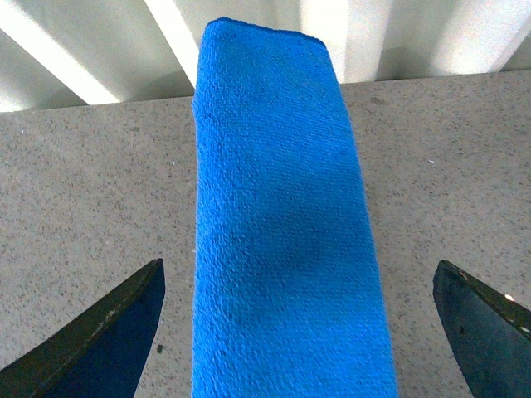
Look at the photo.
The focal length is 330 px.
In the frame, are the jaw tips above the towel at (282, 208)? no
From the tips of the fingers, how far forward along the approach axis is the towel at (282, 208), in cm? 6.7
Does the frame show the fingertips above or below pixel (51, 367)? above
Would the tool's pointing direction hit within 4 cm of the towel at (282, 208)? yes
